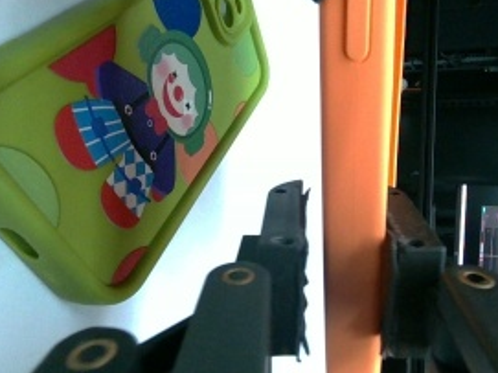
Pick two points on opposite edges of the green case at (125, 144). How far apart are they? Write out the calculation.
True size ≈ 7.5 cm
Opposite edges: (57, 17), (174, 234)
Size in the image = √((174 − 57)² + (234 − 17)²) = 247 px
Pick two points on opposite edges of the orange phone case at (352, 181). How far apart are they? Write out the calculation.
True size ≈ 1.2 cm
Opposite edges: (323, 180), (389, 184)
Size in the image = √((389 − 323)² + (184 − 180)²) = 66 px
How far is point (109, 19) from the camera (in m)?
0.114
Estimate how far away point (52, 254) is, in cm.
9.9
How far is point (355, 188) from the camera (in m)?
0.075
